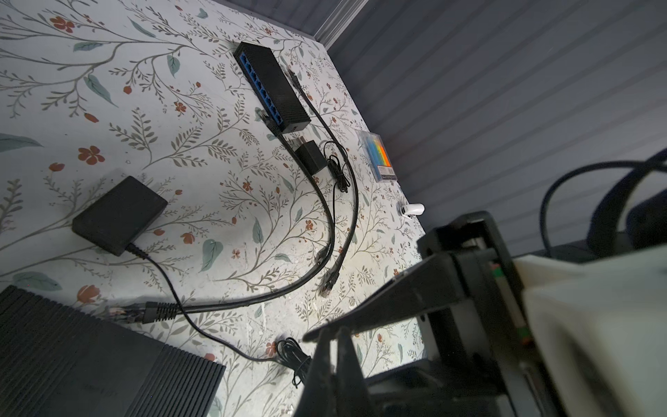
the plug lateral position vs fingertips	Left: 15.4cm.
the blue-port switch at (272, 90) alignment move from the gripper's centerline	Left: 9.4cm, up: 7.7cm.
move to the adapter in tool frame	Left: 16.4cm, up: 0.3cm, forward: 10.1cm.
the ribbed switch at (90, 360) z-depth	14.3cm.
forward TCP travel left to the blue-port switch at (272, 90)	36.1cm.
